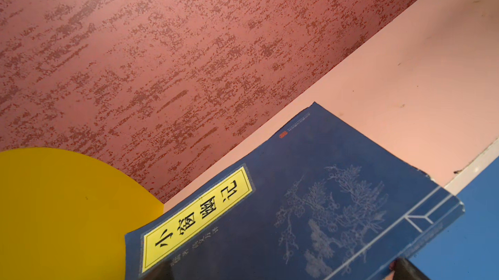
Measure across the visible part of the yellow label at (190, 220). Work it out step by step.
Actual size ≈ 9.3 cm
Opposite edges: (143, 254), (248, 180)
Size in the image = √((248 - 143)² + (254 - 180)²) = 128 px
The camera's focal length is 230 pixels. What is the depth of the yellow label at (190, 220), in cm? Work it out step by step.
Depth = focal length · actual size / size in the image = 230 · 9.3 / 128 = 16.7 cm
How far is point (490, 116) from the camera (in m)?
0.136
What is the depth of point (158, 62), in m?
0.403
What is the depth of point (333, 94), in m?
0.253
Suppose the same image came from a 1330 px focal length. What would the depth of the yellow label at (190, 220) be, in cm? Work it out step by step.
Depth = focal length · actual size / size in the image = 1330 · 9.3 / 128 = 96.6 cm
